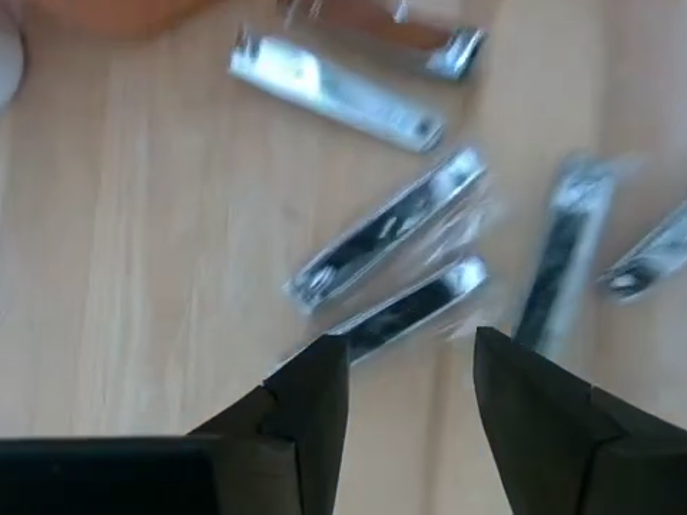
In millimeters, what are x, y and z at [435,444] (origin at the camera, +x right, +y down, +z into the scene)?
(32, 64, 156)

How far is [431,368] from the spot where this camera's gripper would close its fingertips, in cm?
5.5

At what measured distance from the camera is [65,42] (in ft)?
0.664

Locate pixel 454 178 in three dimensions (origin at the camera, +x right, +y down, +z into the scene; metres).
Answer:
(0.038, -0.027, 0.157)

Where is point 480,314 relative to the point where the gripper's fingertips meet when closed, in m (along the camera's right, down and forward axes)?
(0.031, -0.001, 0.046)

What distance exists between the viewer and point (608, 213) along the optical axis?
148 mm

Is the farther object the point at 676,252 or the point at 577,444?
the point at 676,252

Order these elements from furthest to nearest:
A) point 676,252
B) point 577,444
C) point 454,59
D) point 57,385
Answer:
point 57,385
point 454,59
point 676,252
point 577,444

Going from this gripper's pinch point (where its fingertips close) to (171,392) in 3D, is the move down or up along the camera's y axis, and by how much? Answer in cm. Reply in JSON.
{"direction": "down", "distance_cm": 3.2}

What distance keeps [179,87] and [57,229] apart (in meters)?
0.078

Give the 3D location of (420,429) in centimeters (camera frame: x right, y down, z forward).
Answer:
(2.6, 5.9, 15.8)

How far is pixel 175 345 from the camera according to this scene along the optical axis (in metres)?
0.181

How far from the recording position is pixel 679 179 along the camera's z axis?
0.473ft

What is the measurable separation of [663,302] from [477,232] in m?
0.063

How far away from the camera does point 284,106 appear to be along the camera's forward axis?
7.03 inches

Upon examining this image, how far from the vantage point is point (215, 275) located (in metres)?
0.179

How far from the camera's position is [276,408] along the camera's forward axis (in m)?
0.067

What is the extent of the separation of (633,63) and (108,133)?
199 millimetres

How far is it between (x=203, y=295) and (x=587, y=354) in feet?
0.452

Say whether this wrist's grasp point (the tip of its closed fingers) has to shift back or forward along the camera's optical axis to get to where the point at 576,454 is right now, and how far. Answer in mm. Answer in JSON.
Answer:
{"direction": "back", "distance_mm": 47}

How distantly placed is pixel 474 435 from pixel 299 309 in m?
0.075

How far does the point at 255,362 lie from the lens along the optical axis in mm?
173

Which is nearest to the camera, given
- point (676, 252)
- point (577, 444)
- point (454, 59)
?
point (577, 444)

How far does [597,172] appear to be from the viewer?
149mm

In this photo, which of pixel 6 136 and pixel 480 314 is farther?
pixel 6 136

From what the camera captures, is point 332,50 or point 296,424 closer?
point 296,424
